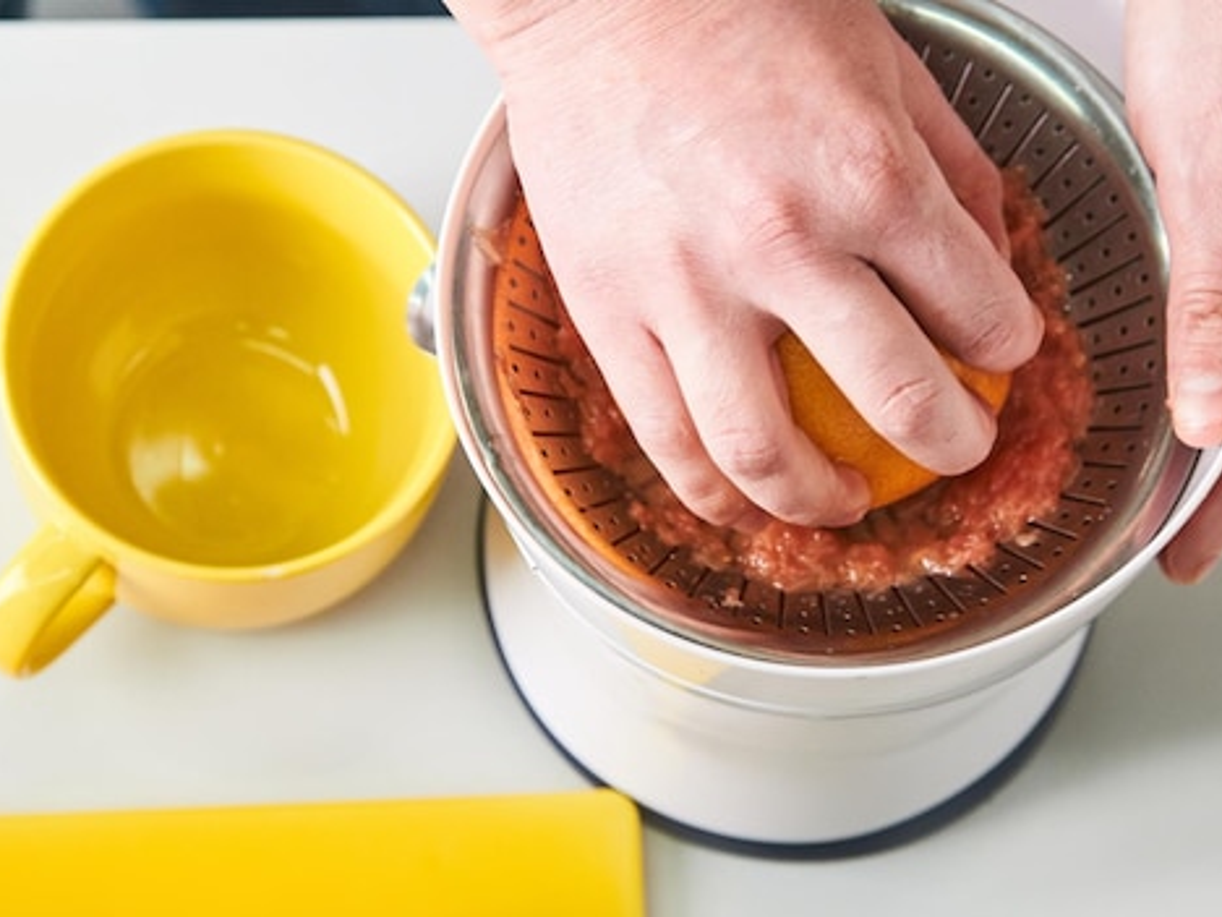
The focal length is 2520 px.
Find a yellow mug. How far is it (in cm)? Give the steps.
Pixel: (212, 393)
Opposite edges: (35, 670), (317, 147)
Span in pixels = √((317 − 35)² + (670 − 147)²) = 594 px
Physical span ≈ 15.1 cm
Depth = focal length × physical span ÷ span in pixels = 2520 × 15.1 ÷ 594 = 64.1 cm
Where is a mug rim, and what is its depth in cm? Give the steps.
Pixel: (150, 557)
Opposite edges: (139, 144), (291, 573)
Span in pixels = √((291 − 139)² + (573 − 144)²) = 455 px
Physical span ≈ 10.7 cm
Depth = focal length × physical span ÷ span in pixels = 2520 × 10.7 ÷ 455 = 59.3 cm
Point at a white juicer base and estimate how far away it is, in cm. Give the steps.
Pixel: (753, 745)
Opposite edges: (513, 677), (1003, 777)
Span in pixels = √((1003 − 513)² + (777 − 677)²) = 500 px
Physical span ≈ 12.2 cm
Depth = focal length × physical span ÷ span in pixels = 2520 × 12.2 ÷ 500 = 61.5 cm
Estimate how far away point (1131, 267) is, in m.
0.566
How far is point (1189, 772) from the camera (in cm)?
64.1
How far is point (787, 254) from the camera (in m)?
0.497
